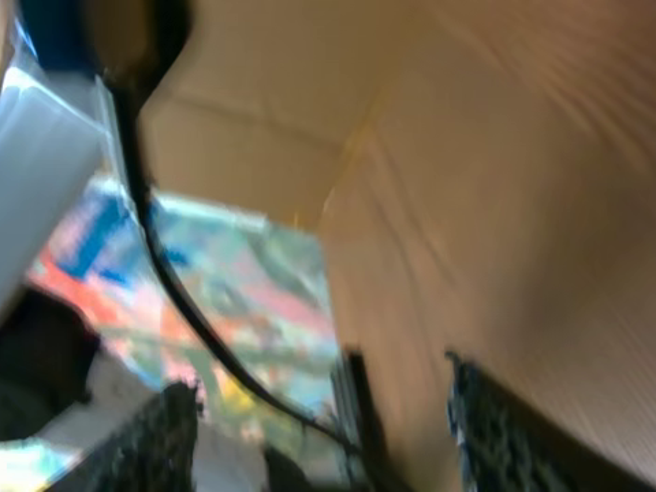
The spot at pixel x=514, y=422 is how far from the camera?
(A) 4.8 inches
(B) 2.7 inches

B

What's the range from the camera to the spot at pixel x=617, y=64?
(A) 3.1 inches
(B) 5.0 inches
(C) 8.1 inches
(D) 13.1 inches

D

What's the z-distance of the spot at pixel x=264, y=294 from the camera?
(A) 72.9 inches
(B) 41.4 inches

B

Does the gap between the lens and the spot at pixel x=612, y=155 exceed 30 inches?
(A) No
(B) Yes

A

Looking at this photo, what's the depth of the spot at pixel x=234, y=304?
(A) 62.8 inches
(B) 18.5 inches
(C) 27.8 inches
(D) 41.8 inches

D

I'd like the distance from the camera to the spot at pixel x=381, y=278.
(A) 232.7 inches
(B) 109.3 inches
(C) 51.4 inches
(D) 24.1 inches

D

